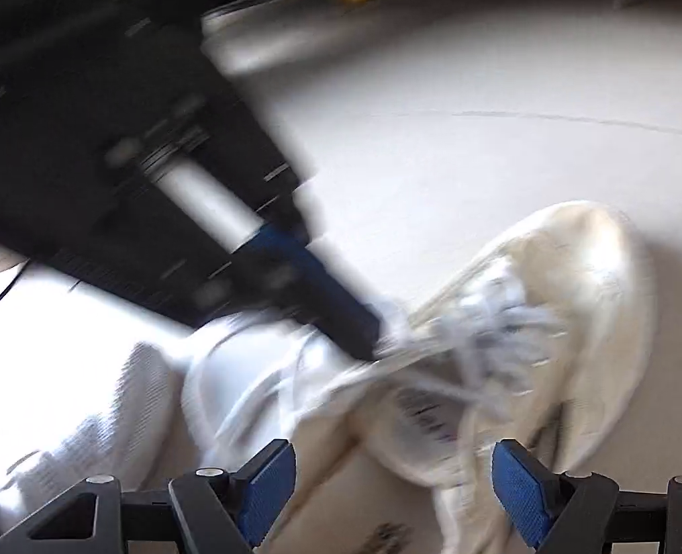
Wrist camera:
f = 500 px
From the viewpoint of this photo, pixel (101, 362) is 39 cm away.
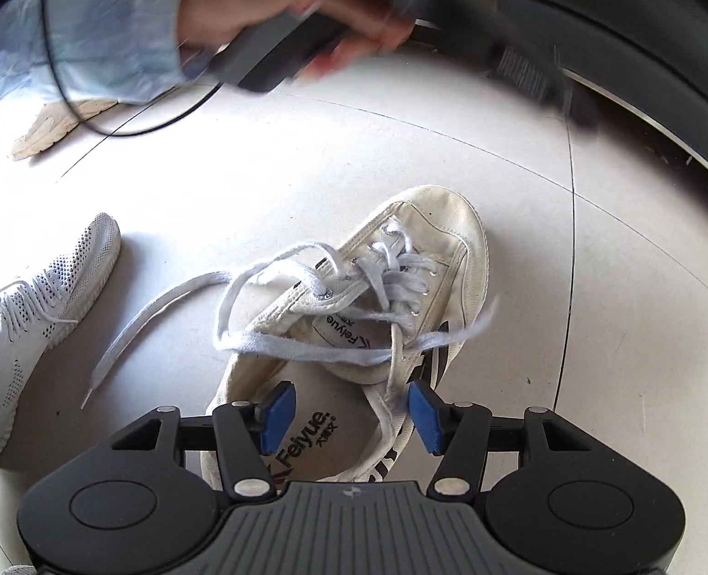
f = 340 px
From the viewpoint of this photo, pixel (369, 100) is 46 cm away.
